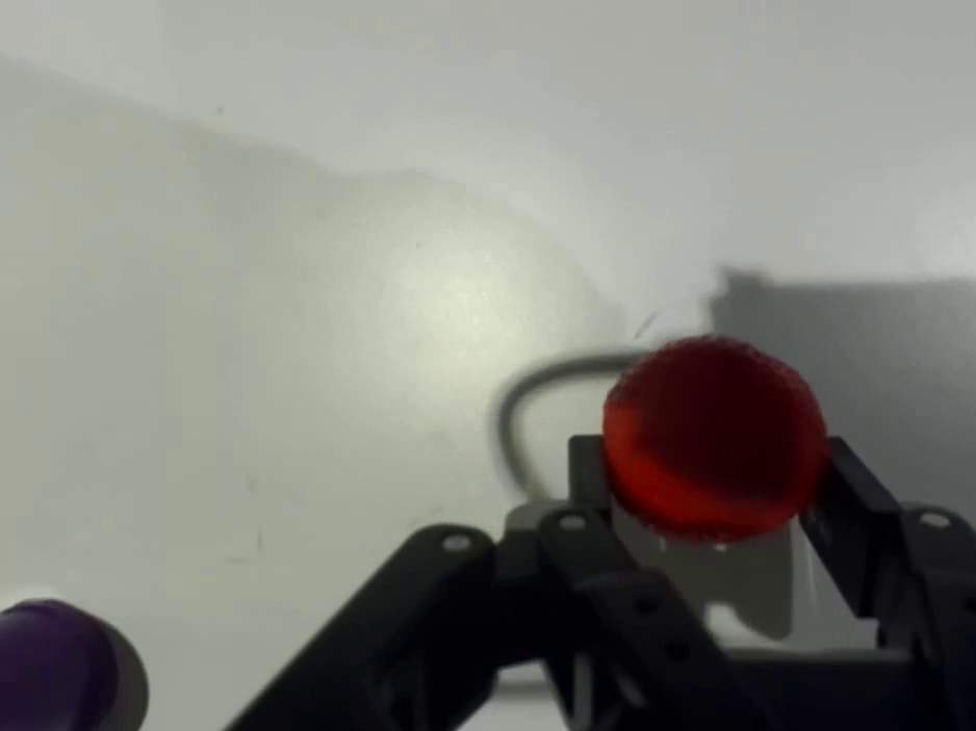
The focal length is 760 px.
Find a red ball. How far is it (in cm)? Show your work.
Position in the image: (714, 431)
Edges: (607, 460), (823, 418)
Size in the image = sqrt((823 - 607)^2 + (460 - 418)^2) = 220 px
Actual size: about 4.3 cm
Distance = focal length * actual size / size in the image = 760 * 4.3 / 220 = 14.9 cm
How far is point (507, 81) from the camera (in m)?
0.207
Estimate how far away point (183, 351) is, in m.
0.224
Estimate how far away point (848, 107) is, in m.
0.197
